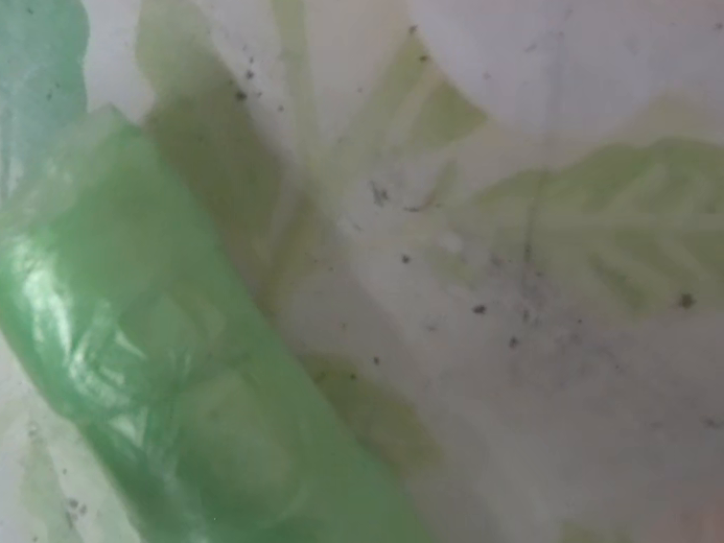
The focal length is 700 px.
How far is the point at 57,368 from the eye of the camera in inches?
3.84

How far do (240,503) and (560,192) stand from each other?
71 mm

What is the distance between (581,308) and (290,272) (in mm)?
49

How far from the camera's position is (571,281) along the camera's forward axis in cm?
13.2

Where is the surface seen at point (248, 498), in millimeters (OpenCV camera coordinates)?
(-18, 31, 106)

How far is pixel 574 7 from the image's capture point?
12.3 centimetres

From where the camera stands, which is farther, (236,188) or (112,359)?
(236,188)

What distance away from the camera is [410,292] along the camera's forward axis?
131mm

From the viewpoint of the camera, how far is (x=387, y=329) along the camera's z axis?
0.432 ft

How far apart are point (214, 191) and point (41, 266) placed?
0.127 ft

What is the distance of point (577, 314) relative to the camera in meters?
0.133

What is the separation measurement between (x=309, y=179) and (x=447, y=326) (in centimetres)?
3.4

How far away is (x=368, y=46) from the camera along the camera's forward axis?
12.2 centimetres

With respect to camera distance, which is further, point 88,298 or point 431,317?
point 431,317

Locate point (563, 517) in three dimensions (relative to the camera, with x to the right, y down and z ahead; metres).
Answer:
(0.033, 0.039, 0.140)

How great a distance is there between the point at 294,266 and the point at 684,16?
74mm

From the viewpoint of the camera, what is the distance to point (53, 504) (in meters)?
0.135

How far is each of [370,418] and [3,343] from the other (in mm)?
72

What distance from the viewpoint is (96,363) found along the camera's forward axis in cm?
9.7

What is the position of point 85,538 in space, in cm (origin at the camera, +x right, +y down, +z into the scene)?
(-5.6, 5.0, 13.6)
